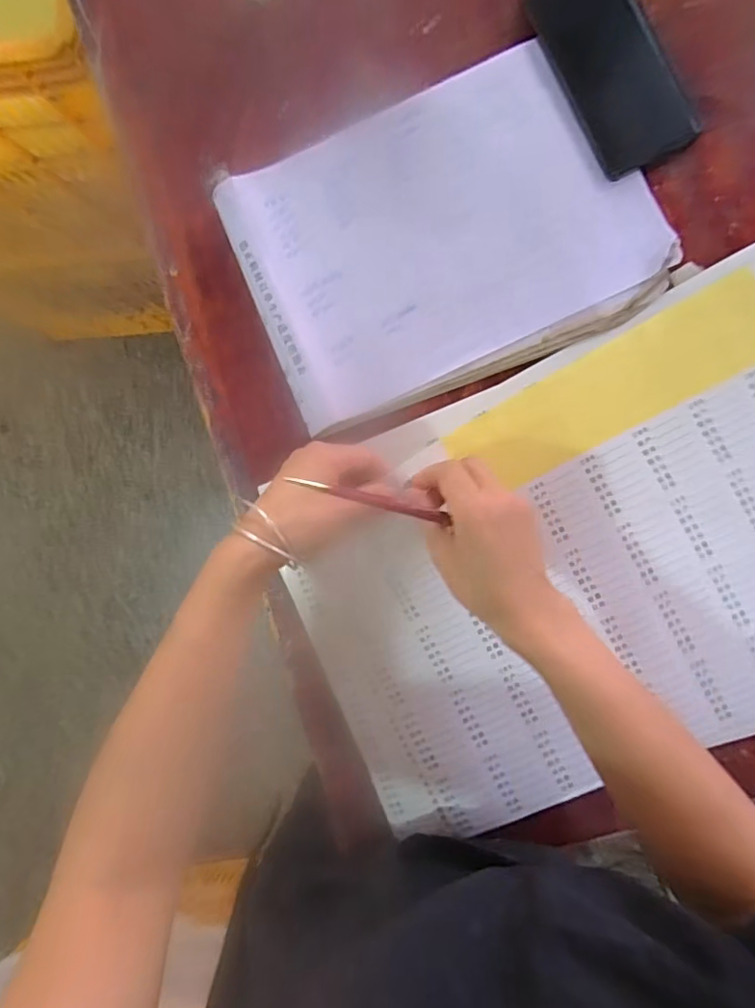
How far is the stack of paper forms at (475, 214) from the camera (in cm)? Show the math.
Opposite edges: (269, 343), (642, 174)
Actual span: about 32.2 cm
Apparent span = sqrt((642 - 269)^2 + (343 - 174)^2) = 409 px
Focal length: about 540 px
Distance = focal length * actual span / apparent span = 540 * 32.2 / 409 = 42.5 cm
